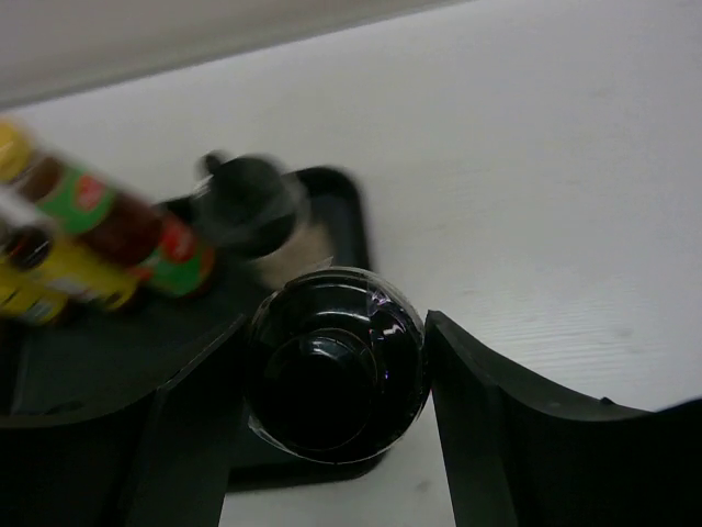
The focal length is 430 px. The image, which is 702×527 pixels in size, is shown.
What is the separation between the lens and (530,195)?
0.343 m

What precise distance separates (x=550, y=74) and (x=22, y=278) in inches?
18.89

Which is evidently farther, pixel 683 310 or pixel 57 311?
pixel 57 311

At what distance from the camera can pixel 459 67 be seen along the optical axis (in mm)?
402

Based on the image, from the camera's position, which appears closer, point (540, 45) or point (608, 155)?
point (608, 155)

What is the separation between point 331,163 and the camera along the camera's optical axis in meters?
0.391

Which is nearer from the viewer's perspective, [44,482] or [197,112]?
[44,482]

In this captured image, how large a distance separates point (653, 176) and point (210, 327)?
372mm

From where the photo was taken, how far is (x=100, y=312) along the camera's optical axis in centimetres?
38.5

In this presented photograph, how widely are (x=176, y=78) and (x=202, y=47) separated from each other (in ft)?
0.159

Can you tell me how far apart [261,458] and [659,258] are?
0.321 meters

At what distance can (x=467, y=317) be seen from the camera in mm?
319

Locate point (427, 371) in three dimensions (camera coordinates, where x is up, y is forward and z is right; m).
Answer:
(-0.028, 0.117, 0.020)

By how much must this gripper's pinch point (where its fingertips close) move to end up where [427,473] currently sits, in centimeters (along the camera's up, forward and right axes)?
(-11.9, 13.9, 5.5)

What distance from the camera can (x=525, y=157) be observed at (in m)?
0.356

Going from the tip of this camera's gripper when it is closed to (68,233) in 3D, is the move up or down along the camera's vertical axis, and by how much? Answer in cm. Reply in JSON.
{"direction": "up", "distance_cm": 4.0}

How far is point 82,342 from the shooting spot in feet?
1.239

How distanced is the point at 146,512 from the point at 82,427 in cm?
2.6

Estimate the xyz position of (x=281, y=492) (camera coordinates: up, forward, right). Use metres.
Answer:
(-0.159, 0.302, -0.051)

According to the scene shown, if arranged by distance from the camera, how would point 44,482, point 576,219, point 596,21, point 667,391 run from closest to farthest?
point 44,482 → point 667,391 → point 576,219 → point 596,21

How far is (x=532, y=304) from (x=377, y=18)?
0.336 metres

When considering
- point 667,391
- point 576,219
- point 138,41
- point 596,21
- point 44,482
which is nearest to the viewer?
point 44,482

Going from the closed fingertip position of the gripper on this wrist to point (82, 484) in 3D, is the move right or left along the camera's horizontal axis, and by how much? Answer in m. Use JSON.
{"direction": "left", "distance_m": 0.029}

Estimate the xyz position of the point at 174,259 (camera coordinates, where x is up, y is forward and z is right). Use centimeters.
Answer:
(0.6, 32.9, -13.6)

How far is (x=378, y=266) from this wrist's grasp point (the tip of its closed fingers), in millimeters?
201

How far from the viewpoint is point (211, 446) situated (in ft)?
0.294

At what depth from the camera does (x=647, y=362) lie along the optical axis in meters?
0.285
